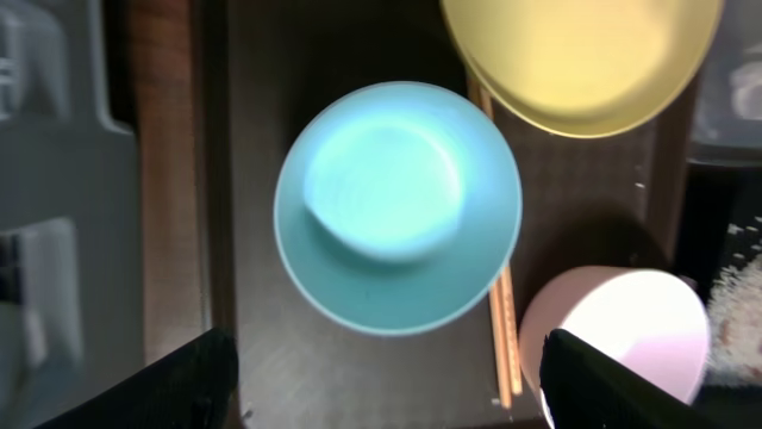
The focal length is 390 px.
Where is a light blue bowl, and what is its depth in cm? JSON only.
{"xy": [398, 194], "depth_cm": 22.3}
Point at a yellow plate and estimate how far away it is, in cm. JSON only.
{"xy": [586, 63], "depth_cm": 23.7}
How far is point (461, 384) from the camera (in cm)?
25.9
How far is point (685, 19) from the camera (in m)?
0.238
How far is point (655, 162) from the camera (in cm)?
26.4
